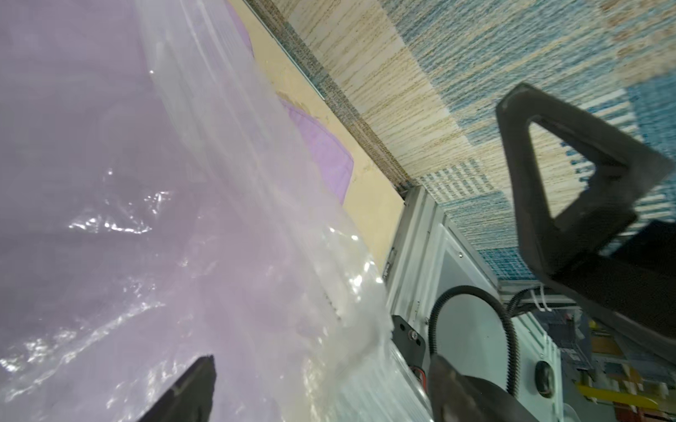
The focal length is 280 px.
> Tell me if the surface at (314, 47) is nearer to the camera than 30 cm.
No
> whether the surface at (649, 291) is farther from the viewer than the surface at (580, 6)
No
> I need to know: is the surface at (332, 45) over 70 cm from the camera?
No
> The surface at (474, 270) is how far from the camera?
About 52.7 cm
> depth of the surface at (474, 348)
About 47.3 cm
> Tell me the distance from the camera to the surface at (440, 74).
About 34.0 cm
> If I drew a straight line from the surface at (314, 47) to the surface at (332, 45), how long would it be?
About 2.7 cm
